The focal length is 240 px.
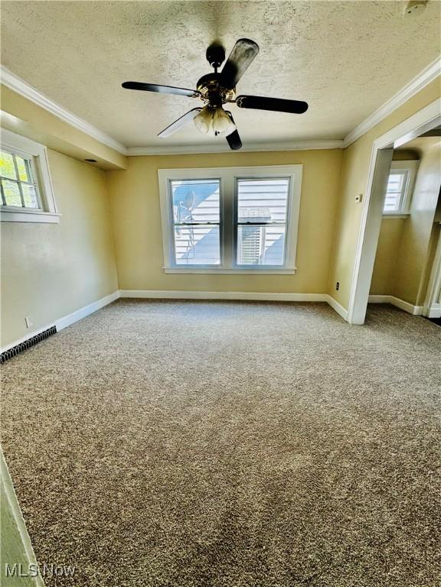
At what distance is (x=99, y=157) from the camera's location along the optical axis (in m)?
3.18

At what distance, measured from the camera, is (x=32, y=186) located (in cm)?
272

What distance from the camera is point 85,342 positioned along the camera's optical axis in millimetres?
2715

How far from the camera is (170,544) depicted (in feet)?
3.19

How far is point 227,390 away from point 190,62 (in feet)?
8.35

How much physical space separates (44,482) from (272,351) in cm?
198

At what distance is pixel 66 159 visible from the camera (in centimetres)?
309

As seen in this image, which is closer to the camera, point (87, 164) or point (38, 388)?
point (38, 388)

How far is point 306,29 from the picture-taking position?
1.50 m

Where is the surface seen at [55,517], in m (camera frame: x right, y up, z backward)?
(-0.74, -1.01, -1.07)

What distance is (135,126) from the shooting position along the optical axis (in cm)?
291

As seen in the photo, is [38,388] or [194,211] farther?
[194,211]

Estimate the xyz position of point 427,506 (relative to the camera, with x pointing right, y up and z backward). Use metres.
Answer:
(0.97, -0.99, -1.11)

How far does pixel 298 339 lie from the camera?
2750 mm

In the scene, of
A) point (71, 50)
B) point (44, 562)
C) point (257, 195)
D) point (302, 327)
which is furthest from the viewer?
point (257, 195)

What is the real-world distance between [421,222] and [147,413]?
425 centimetres

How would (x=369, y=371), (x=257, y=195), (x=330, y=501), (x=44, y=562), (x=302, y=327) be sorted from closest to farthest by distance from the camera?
(x=44, y=562)
(x=330, y=501)
(x=369, y=371)
(x=302, y=327)
(x=257, y=195)

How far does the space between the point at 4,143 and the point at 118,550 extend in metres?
3.34

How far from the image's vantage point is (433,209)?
3189 millimetres

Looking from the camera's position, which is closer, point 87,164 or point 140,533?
point 140,533

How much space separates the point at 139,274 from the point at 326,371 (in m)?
3.46

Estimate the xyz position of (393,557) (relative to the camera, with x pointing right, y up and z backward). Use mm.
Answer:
(679, -1036, -931)

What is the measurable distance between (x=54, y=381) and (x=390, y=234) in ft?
15.8
